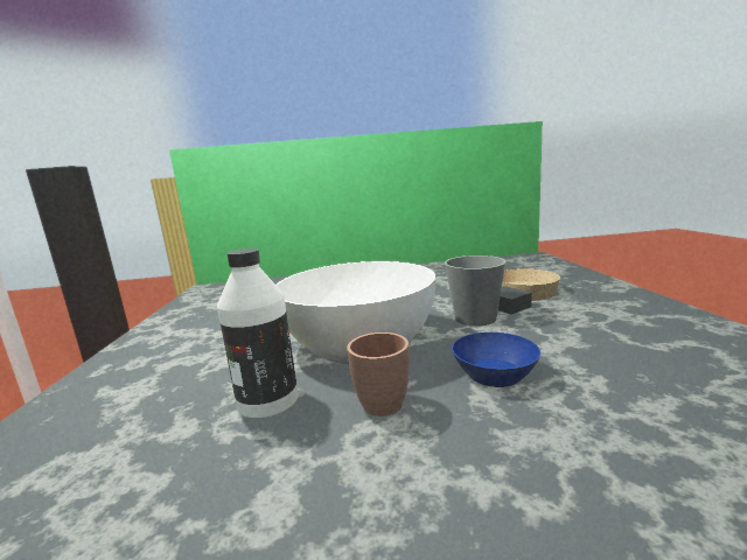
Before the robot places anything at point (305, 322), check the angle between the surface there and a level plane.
80 deg
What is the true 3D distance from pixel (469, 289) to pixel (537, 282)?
254 mm
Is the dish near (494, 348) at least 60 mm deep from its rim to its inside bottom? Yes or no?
No
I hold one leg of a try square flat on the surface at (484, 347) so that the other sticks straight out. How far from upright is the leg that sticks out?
58 deg
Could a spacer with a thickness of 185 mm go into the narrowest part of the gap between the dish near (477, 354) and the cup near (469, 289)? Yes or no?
No
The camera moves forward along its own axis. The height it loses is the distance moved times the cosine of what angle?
75 deg
